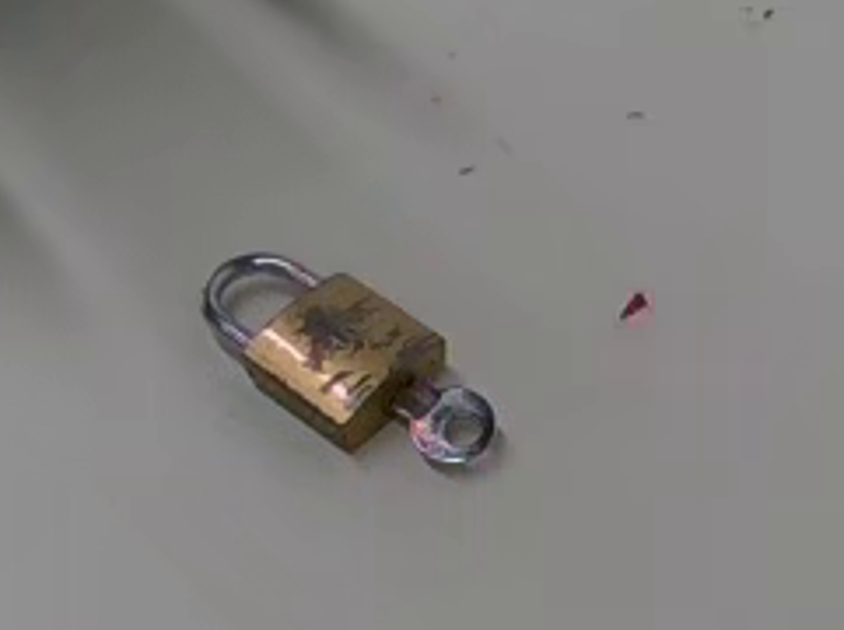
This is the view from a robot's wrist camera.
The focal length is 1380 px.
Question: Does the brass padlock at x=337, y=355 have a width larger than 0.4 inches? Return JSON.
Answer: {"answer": true}

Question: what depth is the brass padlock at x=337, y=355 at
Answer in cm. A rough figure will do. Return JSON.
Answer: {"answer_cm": 21}

